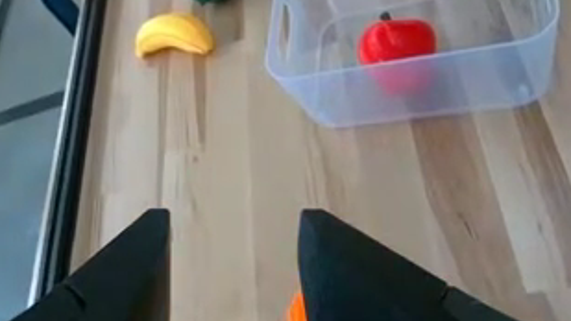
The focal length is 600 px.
Of the two, the spot at pixel (429, 128) and the spot at pixel (331, 21), which one is farther back? -> The spot at pixel (331, 21)
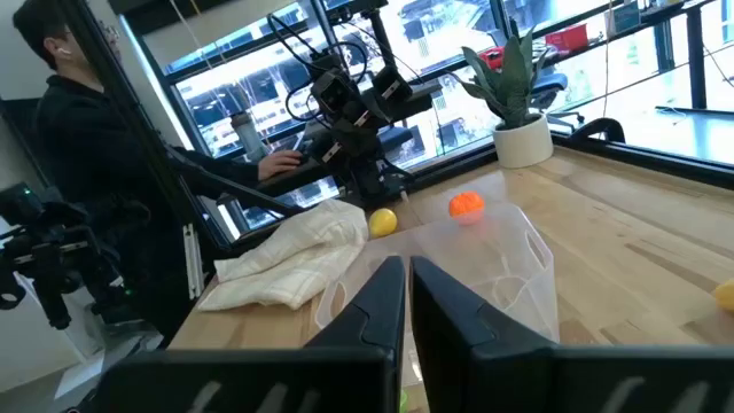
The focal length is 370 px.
Of the two, the spot at pixel (298, 273) and the spot at pixel (703, 31), which one is farther back? -> The spot at pixel (703, 31)
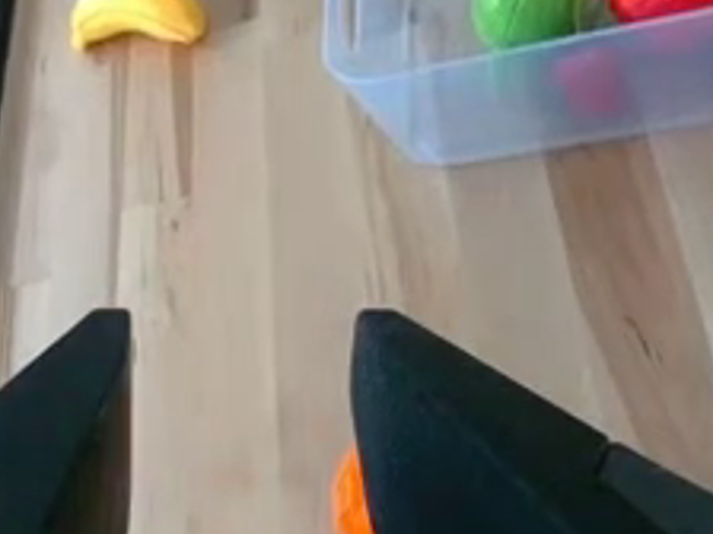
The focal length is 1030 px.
Of the two, the spot at pixel (84, 506) and the spot at pixel (176, 325), which one is farther back? -> The spot at pixel (176, 325)
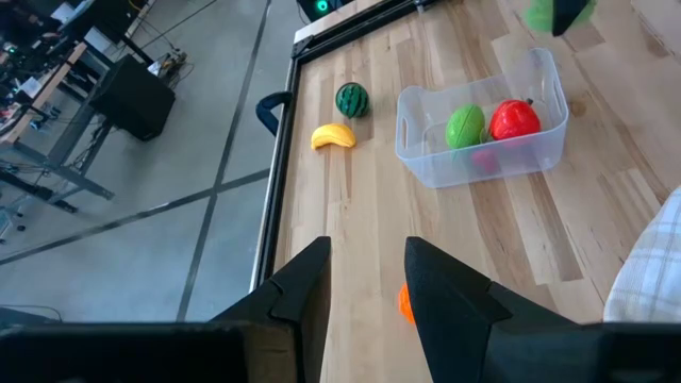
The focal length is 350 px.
Of the two, the spot at pixel (52, 34) and the spot at pixel (641, 79), which one is farther back? -> The spot at pixel (52, 34)
